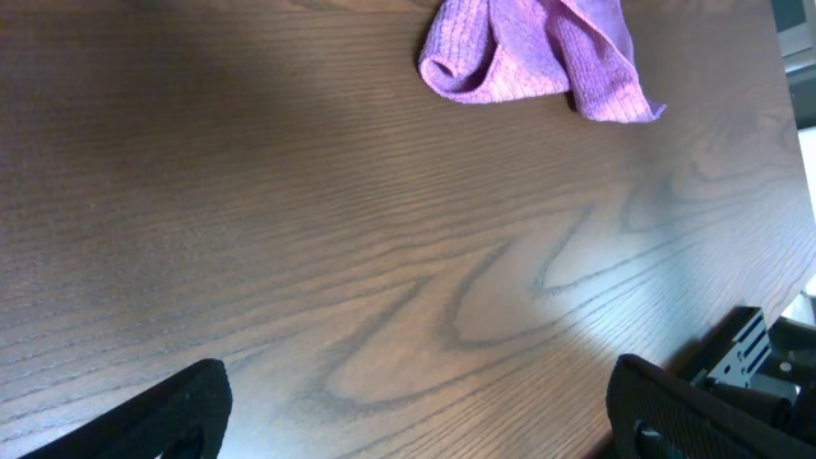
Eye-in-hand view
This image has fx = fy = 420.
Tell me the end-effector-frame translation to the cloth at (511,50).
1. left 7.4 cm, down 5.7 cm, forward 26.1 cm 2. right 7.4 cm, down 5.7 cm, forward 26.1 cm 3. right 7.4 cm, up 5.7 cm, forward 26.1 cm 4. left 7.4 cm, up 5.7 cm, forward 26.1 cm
3
